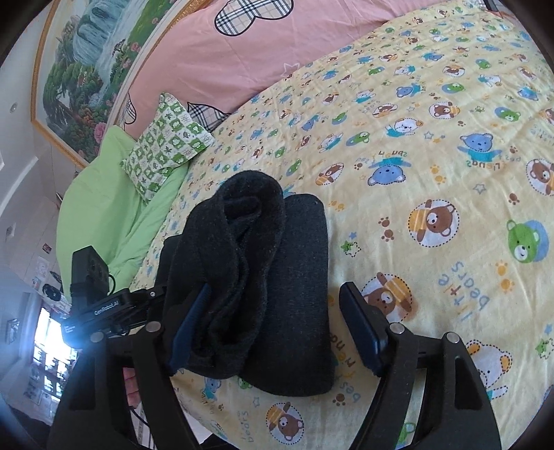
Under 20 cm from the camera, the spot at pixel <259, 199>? yes
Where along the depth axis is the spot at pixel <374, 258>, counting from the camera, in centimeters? 11.2 cm
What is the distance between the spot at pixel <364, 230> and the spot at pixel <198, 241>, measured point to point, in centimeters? 10.0 cm
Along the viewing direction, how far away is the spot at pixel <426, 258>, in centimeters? 8.8 cm
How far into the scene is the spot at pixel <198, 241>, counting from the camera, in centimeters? 11.3 cm
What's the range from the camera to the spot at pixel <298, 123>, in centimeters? 31.7 cm
